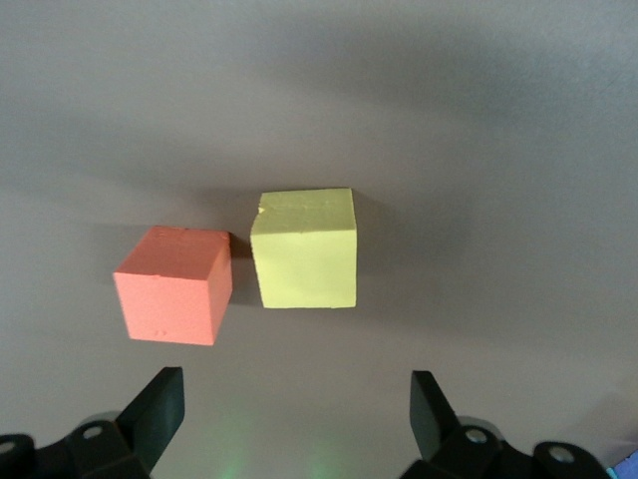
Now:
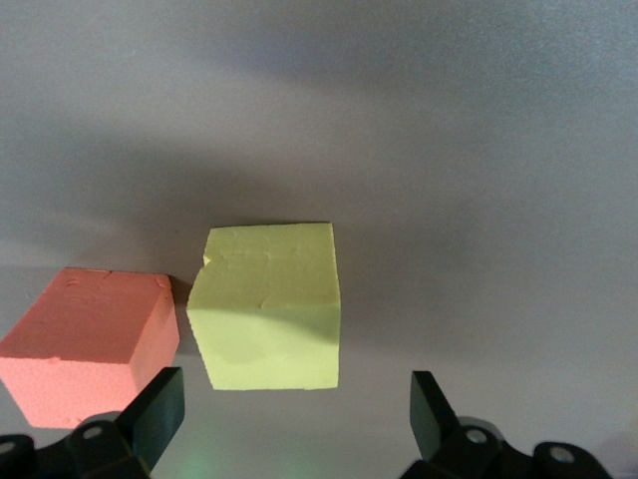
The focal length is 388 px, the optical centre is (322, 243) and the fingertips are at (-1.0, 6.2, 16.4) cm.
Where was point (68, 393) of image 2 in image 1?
[161, 307]
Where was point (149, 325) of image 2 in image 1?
[217, 262]
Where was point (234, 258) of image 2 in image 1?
[281, 209]
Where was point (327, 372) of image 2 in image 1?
[347, 291]
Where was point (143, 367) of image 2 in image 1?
[213, 290]
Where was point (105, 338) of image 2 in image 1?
[189, 266]
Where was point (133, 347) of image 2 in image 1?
[208, 271]
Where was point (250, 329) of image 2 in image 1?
[294, 249]
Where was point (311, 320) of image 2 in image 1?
[336, 243]
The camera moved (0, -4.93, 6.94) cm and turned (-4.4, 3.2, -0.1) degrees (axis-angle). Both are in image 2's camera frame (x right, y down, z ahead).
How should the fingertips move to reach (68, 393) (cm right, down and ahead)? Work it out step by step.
In image 1: (161, 307)
Lens distortion: small
With the camera's turn undone = (161, 307) rotated by (4.4, -3.2, 0.1) degrees = (137, 278)
Shift in y = 278 - 393 = -115 px
Pixels from centre = 278 - 243 = 35 px
Depth = (focal length * move down - pixels from centre * move ahead) / shift = (388 * (-4.93) - 35 * 6.94) / (-115) = (-1912.84 - 242.9) / (-115) = -2155.74 / (-115) = 18.7 cm
Right of the camera ≈ -12.4 cm
Down from the camera ≈ 7.3 cm
From the fingertips = (right, down, depth) - fingertips = (-12.4, 7.3, 18.7) - (-1.0, 6.2, 16.4) = (-11.4, 1.1, 2.3) cm
Is that point where the fingertips would close? no
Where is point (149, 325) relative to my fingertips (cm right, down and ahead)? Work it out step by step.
In image 1: (217, 262)
Lens distortion: small
With the camera's turn undone = (217, 262) rotated by (4.4, -3.2, 0.1) degrees = (193, 232)
Shift in y = 232 - 325 = -93 px
Pixels from centre = 232 - 243 = -11 px
Depth = (focal length * move down - pixels from centre * move ahead) / shift = (388 * (-4.93) - (-11) * 6.94) / (-93) = (-1912.84 - (-76.34)) / (-93) = -1836.5 / (-93) = 19.7 cm
Right of the camera = (x - centre x) * depth / focal length = (149 - 322) * 19.7 / 388 = -8.8 cm
Down from the camera = (y - centre y) * depth / focal length = (325 - 243) * 19.7 / 388 = 4.2 cm
From the fingertips = (right, down, depth) - fingertips = (-8.8, 4.2, 19.7) - (-1.0, 6.2, 16.4) = (-7.8, -2.0, 3.3) cm
Is that point where the fingertips would close? no
